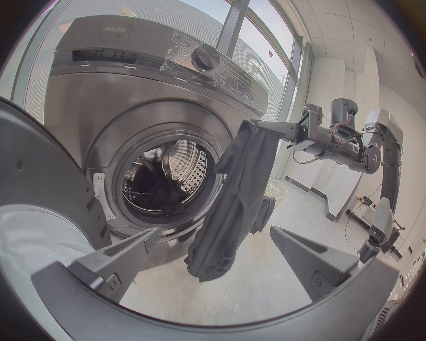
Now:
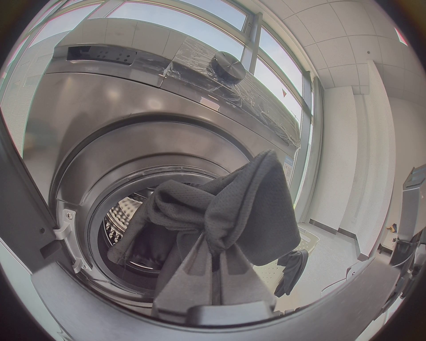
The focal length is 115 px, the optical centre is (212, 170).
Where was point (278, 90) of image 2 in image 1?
[264, 51]
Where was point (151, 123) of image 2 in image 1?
[155, 104]
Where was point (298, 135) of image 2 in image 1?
[266, 102]
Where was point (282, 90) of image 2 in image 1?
[268, 51]
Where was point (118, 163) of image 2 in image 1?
[136, 133]
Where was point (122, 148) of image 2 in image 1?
[138, 123]
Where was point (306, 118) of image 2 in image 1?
[291, 80]
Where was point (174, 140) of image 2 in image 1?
[171, 114]
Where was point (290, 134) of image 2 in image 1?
[258, 103]
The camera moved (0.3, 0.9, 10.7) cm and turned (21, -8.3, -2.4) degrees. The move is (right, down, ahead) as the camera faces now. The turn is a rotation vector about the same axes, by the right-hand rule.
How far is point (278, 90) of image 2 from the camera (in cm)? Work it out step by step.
In image 1: (264, 51)
Lens distortion: too large to triangulate
Estimated depth ~ 117.2 cm
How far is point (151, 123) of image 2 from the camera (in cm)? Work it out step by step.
In image 1: (155, 104)
Lens distortion: too large to triangulate
Estimated depth ~ 12.9 cm
